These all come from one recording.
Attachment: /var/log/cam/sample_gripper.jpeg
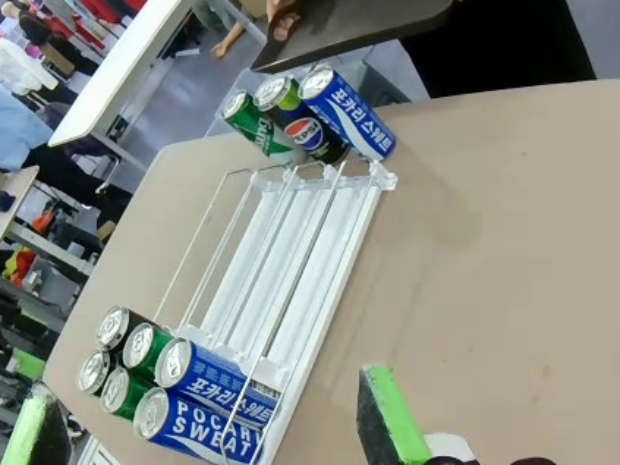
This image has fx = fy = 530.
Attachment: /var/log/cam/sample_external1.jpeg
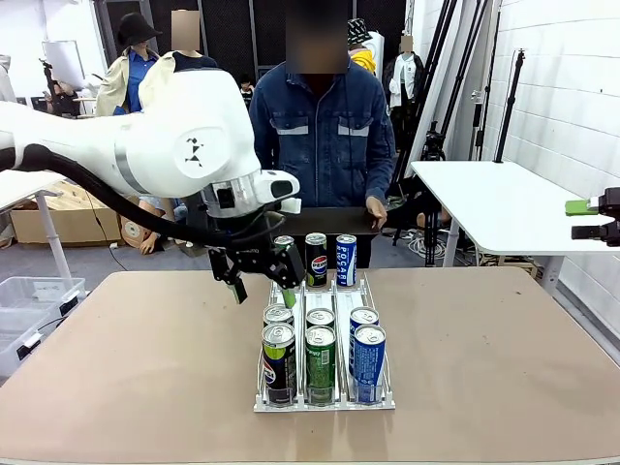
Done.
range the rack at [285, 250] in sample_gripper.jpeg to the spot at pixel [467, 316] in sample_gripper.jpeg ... 27.8 cm
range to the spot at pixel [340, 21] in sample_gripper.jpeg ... 79.5 cm
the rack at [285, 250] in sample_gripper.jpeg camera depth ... 68.1 cm
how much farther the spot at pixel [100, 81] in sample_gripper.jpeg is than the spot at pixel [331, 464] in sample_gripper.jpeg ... 173.6 cm
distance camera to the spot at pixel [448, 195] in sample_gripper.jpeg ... 56.0 cm
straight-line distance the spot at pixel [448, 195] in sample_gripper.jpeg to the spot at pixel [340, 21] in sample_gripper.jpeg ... 38.5 cm
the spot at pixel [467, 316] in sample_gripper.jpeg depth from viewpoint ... 47.1 cm
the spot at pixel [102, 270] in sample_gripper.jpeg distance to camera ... 105.3 cm
